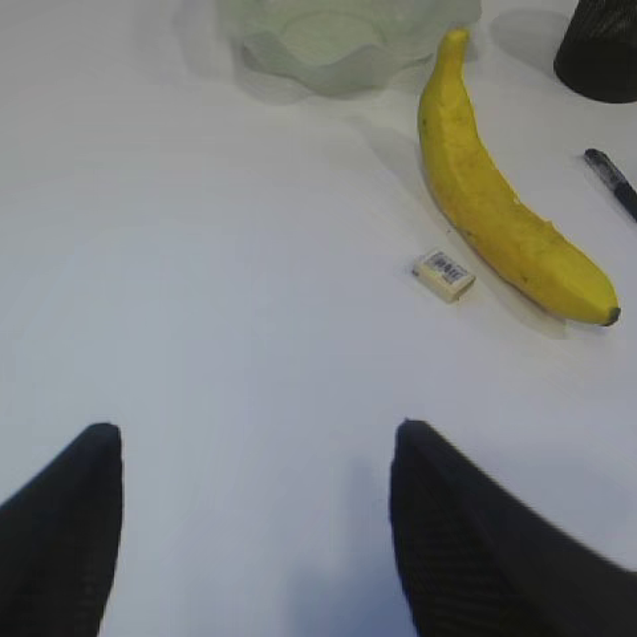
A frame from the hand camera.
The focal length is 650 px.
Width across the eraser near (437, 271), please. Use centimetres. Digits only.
2
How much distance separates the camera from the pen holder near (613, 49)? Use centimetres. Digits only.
49
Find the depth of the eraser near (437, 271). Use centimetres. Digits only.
41
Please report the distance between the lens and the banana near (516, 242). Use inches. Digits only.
15
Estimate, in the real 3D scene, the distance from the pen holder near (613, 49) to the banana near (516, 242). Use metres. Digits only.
0.21
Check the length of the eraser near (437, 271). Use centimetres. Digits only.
3
